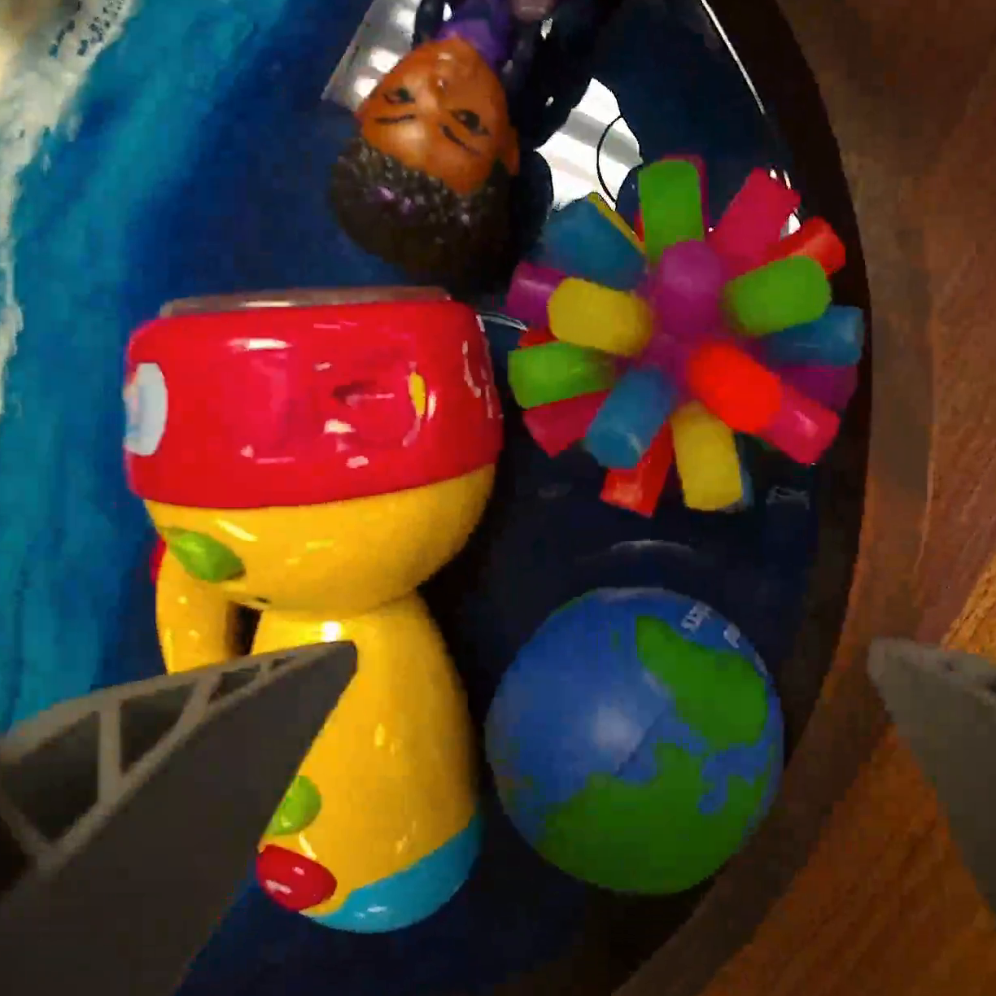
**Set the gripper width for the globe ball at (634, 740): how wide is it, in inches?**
2.3

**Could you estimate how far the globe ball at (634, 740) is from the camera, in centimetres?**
14.3

